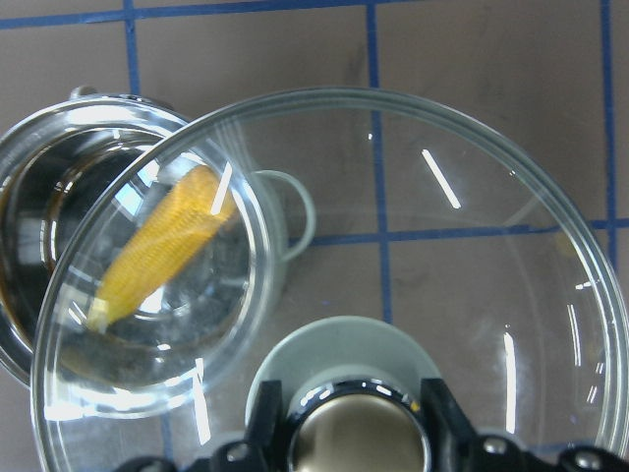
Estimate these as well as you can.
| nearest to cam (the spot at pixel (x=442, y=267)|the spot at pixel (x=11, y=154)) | the spot at pixel (x=11, y=154) |
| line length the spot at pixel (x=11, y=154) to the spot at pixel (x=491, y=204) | 41.2 cm |
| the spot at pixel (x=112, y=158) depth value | 40.4 cm |
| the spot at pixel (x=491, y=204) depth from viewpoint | 44.0 cm |
